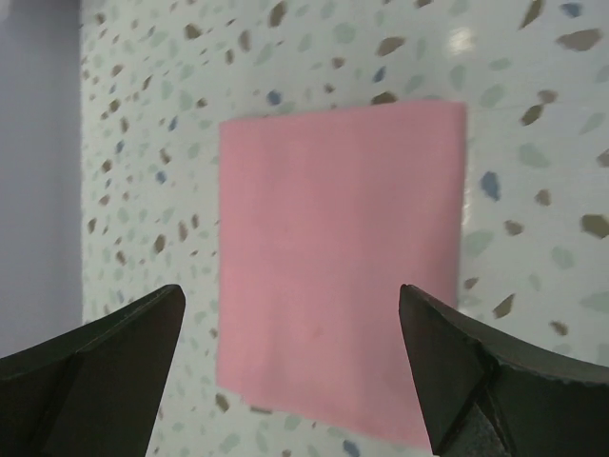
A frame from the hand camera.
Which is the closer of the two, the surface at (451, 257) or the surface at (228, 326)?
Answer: The surface at (451, 257).
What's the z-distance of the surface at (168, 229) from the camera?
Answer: 388 mm.
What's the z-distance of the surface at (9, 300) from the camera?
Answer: 430 mm.
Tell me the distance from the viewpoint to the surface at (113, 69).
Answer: 430 mm.
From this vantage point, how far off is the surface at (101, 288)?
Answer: 451 mm.
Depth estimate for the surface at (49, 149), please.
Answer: 460 mm.
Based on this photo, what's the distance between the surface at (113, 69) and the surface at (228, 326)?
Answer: 329 mm.
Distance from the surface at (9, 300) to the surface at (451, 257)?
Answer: 486 mm.
